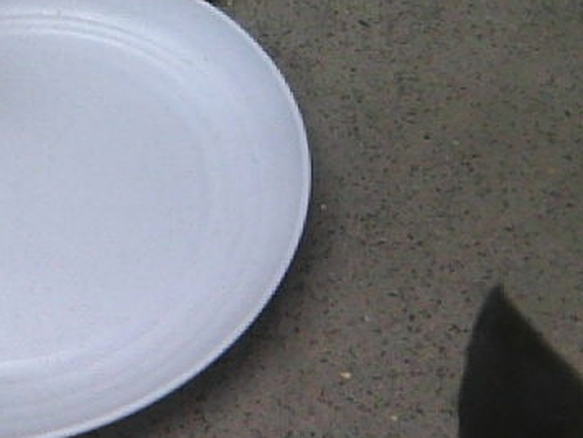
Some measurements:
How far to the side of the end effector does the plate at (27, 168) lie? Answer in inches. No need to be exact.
left by 3 in
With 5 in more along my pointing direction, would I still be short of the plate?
yes
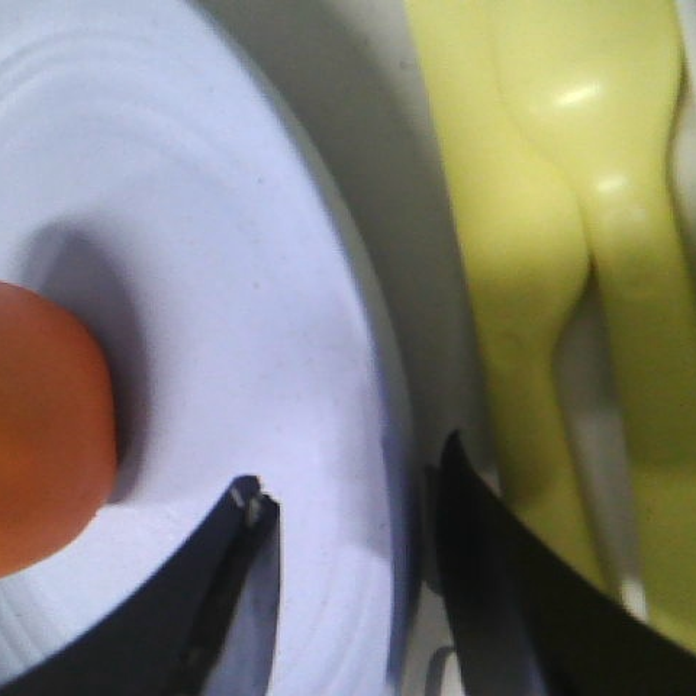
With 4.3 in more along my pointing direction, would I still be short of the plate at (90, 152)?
no
